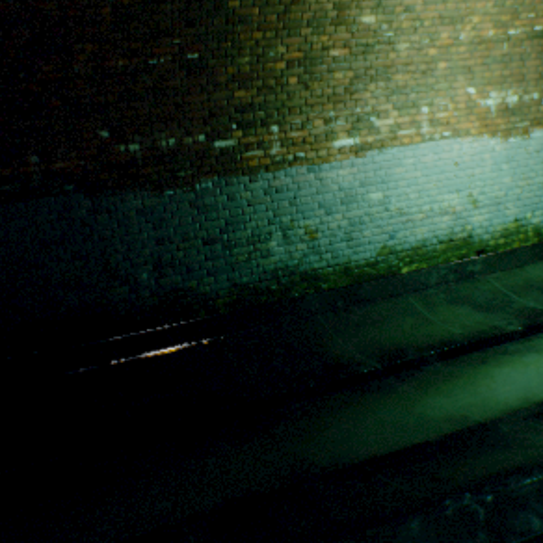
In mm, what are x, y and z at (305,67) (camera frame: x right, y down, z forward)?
(396, -2514, 7074)

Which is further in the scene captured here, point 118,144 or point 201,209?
point 201,209

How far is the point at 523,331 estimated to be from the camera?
6911 mm

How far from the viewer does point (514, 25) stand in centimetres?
805

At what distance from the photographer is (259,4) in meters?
6.38

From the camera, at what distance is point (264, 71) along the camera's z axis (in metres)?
6.88

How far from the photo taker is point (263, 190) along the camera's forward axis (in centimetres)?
717

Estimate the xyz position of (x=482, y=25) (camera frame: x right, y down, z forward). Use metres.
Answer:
(2.76, -3.31, 7.83)

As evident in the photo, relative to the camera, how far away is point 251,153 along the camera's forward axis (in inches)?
278

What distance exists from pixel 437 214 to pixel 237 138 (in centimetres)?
301

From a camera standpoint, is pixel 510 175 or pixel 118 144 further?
pixel 510 175

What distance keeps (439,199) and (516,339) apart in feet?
7.15

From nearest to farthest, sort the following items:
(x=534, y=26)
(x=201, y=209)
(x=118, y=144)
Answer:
(x=118, y=144)
(x=201, y=209)
(x=534, y=26)

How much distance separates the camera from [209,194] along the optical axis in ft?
22.7

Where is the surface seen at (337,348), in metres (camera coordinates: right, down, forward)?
(0.70, 0.81, 6.82)

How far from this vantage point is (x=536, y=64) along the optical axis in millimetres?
8491

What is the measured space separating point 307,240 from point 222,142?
1629mm

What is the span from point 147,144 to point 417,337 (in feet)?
12.3

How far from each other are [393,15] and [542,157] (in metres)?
3.21

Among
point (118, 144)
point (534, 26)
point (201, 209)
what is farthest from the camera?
point (534, 26)

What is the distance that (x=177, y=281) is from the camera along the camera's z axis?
22.5 ft

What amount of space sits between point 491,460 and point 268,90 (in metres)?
4.74
